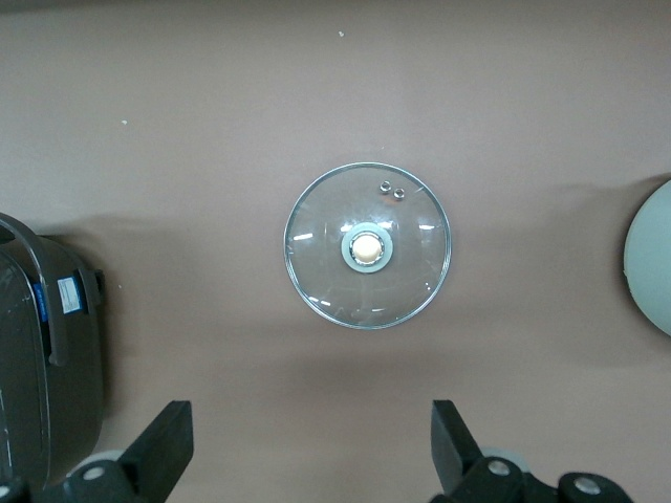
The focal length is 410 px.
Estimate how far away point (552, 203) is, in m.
0.569
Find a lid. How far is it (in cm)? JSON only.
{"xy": [367, 235], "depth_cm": 54.7}
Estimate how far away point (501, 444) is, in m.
0.598
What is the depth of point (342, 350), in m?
0.600
